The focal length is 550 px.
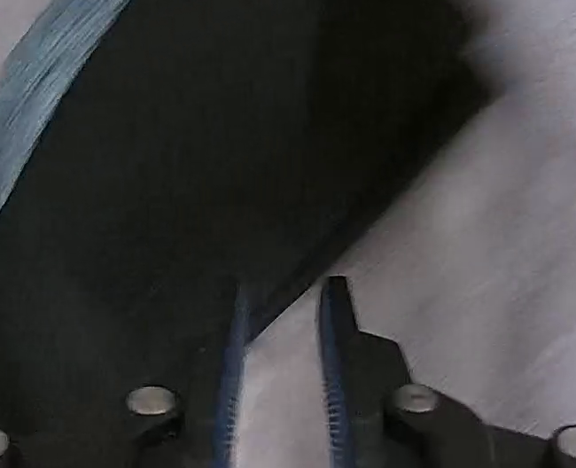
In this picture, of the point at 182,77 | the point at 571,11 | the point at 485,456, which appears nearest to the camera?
the point at 485,456

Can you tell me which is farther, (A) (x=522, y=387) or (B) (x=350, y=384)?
(A) (x=522, y=387)

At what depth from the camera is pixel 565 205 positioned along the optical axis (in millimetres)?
103

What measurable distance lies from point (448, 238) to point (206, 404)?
0.216 ft

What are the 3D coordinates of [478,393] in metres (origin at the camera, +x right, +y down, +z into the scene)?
(0.043, 0.037, 0.116)

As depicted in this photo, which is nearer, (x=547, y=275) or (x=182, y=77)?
(x=547, y=275)

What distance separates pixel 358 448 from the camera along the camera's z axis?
0.074 m

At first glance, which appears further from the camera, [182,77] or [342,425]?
[182,77]

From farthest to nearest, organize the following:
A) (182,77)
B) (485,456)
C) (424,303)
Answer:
(182,77) > (424,303) > (485,456)

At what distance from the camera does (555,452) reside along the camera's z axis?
0.217 feet

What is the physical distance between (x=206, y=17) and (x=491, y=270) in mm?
113

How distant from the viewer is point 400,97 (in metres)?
0.130

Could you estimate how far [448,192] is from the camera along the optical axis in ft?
0.392

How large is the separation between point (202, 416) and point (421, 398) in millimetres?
33

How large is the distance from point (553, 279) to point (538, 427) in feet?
0.111

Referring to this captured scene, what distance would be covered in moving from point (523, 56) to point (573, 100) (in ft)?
0.049

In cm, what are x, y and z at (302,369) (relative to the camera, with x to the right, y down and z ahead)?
(0.4, 3.5, 13.9)

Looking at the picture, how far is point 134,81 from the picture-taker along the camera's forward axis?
0.573 feet

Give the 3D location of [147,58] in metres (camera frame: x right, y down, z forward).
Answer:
(-0.047, -0.058, 0.171)

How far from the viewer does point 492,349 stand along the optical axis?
0.373 ft

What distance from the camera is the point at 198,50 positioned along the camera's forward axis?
163 mm

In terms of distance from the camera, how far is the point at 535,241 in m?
0.107
